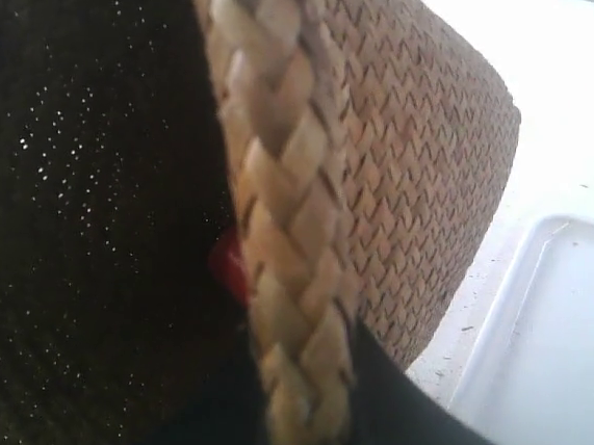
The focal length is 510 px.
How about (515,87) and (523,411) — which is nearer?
(523,411)

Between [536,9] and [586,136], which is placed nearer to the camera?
[586,136]

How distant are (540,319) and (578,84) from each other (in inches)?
10.43

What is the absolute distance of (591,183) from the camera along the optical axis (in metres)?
0.44

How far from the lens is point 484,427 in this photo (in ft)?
1.14

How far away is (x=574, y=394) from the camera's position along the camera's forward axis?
350mm

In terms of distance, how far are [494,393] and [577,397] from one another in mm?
53

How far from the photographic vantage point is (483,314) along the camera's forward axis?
0.39 m

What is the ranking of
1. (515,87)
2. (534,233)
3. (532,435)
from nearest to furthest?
(532,435) → (534,233) → (515,87)

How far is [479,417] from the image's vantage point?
1.150ft

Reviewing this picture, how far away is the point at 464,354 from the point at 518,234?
115 millimetres

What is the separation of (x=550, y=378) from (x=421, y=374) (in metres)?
0.09

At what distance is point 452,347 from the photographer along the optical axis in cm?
38.0

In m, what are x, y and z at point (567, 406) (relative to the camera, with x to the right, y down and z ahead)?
(0.179, 0.121, 0.346)

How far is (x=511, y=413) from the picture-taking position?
349mm

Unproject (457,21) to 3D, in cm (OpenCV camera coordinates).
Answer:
(18.6, -23.4, 59.1)

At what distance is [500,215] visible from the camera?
1.430 ft

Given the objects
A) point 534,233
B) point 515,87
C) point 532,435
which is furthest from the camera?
point 515,87

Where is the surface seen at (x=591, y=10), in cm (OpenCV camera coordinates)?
(33.0, -23.8, 57.0)

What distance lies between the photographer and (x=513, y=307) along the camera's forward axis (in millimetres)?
389

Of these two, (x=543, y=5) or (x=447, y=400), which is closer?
(x=447, y=400)

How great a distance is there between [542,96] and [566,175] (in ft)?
0.34
